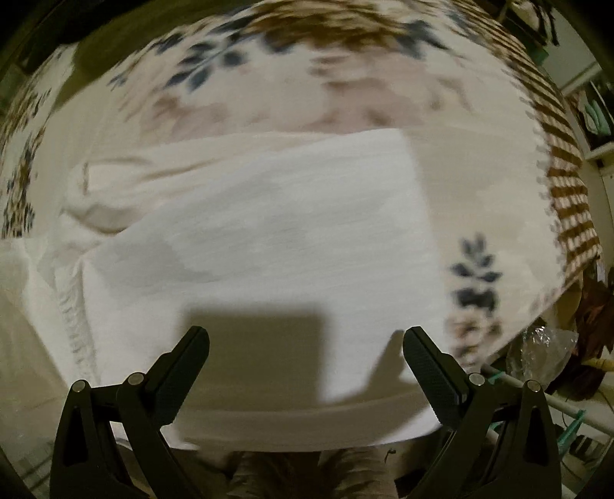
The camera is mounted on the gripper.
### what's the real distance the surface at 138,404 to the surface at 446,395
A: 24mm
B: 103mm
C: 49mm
B

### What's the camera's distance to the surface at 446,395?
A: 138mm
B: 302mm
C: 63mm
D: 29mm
C

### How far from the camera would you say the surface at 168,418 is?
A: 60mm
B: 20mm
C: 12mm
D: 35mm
A

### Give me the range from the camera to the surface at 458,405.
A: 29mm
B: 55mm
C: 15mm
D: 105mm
B

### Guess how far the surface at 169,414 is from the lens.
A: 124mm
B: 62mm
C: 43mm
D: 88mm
B

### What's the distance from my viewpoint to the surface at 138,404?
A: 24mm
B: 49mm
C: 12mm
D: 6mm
B

